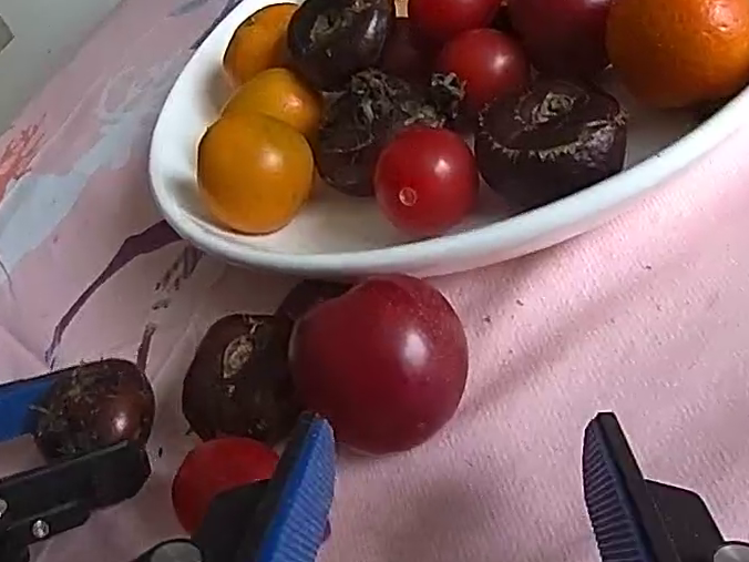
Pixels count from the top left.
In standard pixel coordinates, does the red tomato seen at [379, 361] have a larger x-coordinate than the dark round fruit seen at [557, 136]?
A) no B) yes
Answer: A) no
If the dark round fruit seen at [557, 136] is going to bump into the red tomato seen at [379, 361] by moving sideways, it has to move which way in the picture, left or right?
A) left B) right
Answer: A) left
